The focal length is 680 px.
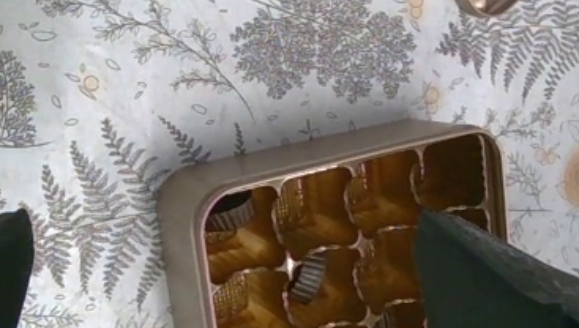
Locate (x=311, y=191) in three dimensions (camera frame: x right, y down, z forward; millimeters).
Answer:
(11, 15, 369)

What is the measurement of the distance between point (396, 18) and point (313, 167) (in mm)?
127

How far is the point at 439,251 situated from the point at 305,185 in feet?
0.76

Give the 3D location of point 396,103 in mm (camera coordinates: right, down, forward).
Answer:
(64, -37, 417)

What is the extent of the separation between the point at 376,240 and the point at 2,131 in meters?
0.21

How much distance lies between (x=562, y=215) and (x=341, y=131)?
0.651 feet

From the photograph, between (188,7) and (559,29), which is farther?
(559,29)

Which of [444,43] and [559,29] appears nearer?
[444,43]

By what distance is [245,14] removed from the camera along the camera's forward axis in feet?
1.19

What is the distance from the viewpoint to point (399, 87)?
1.367ft

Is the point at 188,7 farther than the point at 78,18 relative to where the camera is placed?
Yes

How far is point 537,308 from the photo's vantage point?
0.312 ft

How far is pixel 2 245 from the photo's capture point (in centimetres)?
12.6

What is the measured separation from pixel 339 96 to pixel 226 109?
0.237ft

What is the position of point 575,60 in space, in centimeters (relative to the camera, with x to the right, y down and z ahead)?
(19.8, -7.2, 48.6)

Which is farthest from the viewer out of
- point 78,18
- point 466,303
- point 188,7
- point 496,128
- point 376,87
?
point 496,128

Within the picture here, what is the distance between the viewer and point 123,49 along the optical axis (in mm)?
332

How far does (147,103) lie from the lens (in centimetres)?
34.2

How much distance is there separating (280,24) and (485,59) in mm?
151

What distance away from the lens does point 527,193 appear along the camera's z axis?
48.0 centimetres

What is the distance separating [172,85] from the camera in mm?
348

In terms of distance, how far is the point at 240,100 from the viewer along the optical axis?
36.7cm

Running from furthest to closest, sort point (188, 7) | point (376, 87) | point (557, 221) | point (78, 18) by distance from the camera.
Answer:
point (557, 221) → point (376, 87) → point (188, 7) → point (78, 18)
